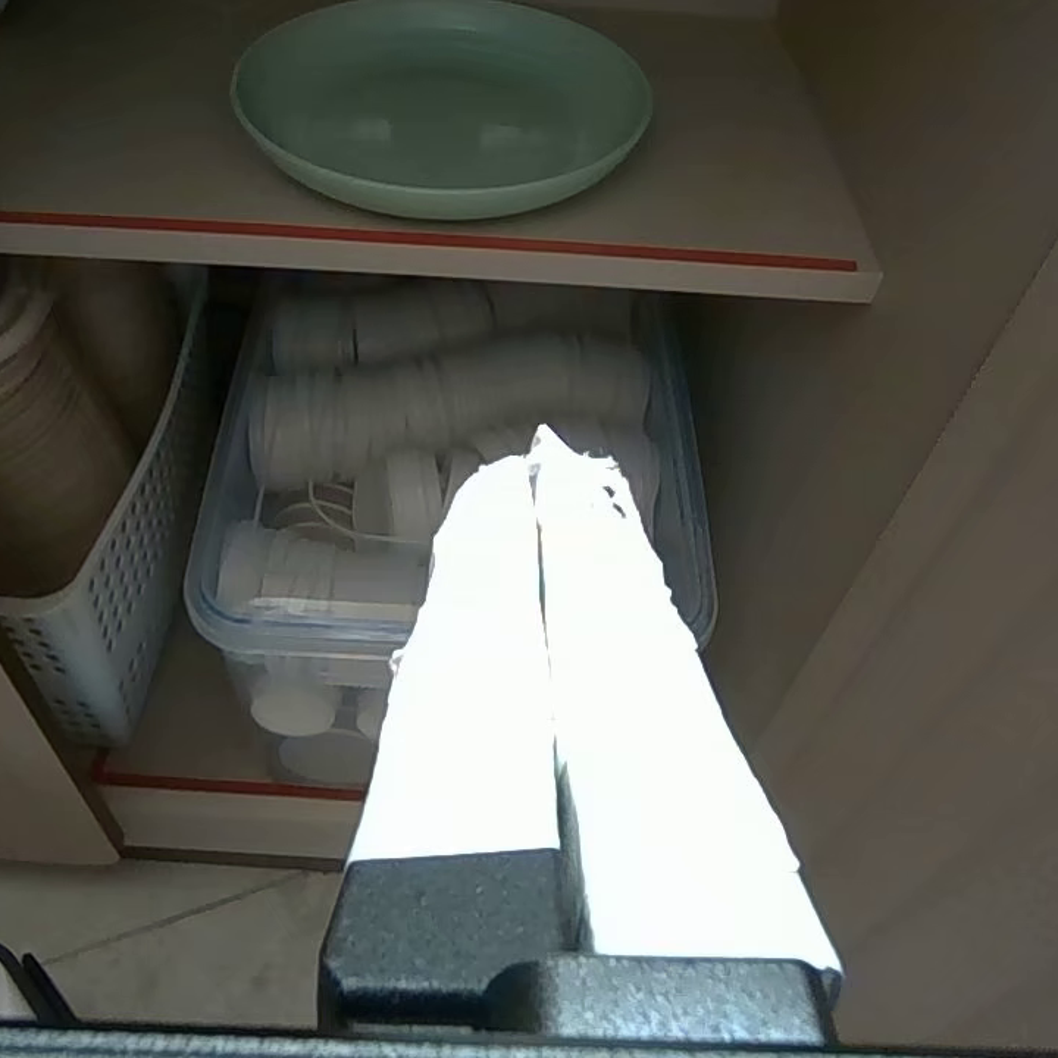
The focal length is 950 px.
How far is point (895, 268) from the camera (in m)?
0.367
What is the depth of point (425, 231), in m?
0.403
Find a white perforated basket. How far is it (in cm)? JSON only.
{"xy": [130, 588], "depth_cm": 64.0}
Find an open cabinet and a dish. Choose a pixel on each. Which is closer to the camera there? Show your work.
Open cabinet: at (983, 487), depth ≈ 30.4 cm
Dish: at (440, 103), depth ≈ 47.4 cm
Comparison: 30.4 < 47.4
Closer: open cabinet
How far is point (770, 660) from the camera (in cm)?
49.2
